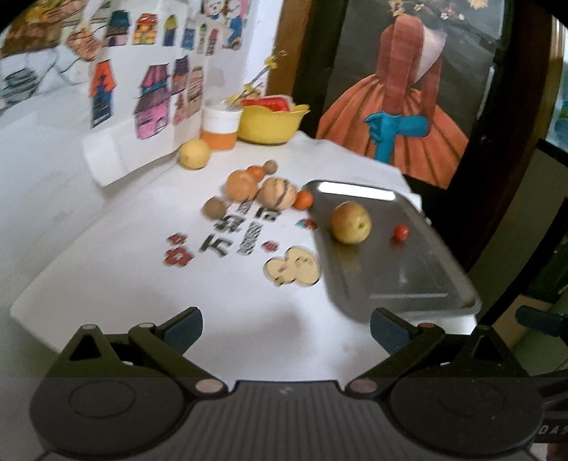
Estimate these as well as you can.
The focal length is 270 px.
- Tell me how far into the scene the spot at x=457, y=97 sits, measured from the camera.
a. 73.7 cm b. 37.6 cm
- a.
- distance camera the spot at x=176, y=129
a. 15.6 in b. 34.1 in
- a.
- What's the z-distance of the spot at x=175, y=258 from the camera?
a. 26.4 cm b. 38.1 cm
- a.
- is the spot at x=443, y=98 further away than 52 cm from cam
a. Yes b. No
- a.
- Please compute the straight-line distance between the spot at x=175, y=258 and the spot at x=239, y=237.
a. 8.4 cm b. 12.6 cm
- a.
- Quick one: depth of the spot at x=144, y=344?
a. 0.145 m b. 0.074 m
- b.
